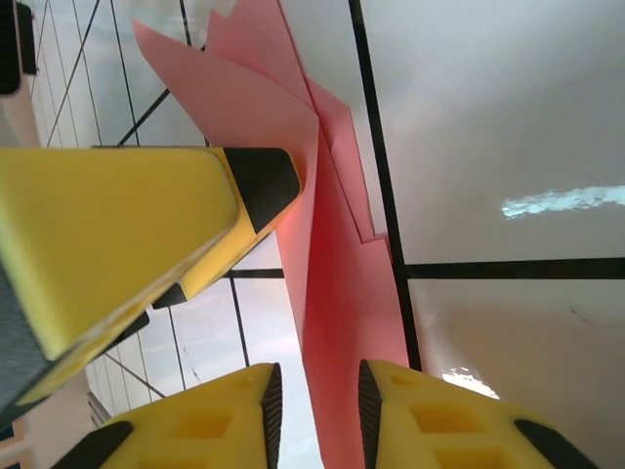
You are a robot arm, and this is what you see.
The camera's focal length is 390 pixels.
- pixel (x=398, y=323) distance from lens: 108 millimeters
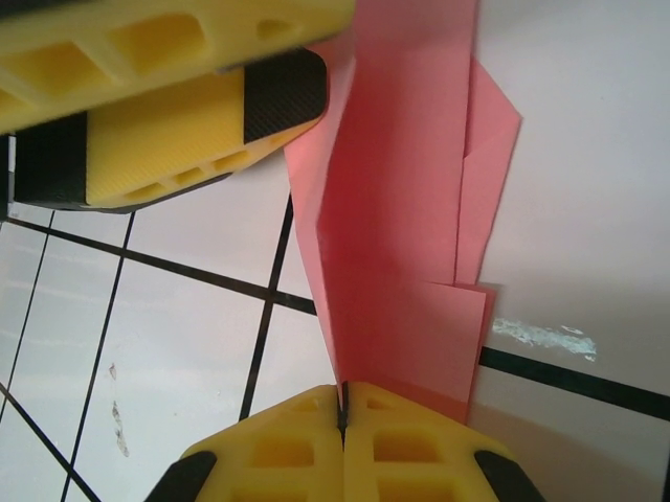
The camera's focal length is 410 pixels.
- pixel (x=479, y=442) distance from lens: 65 millimeters
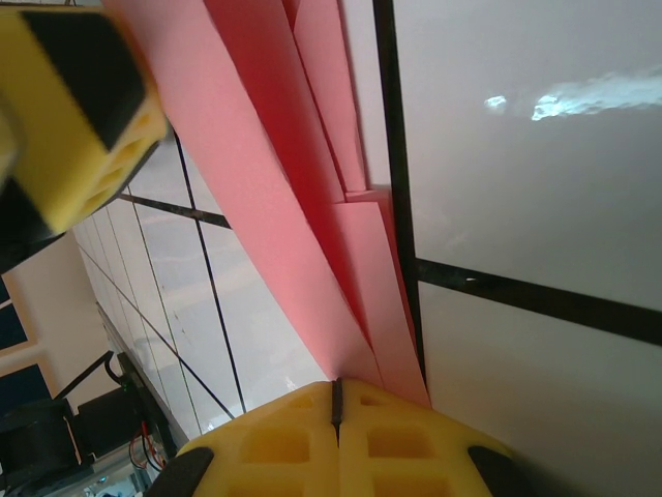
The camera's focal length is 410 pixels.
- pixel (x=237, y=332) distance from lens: 150 millimeters
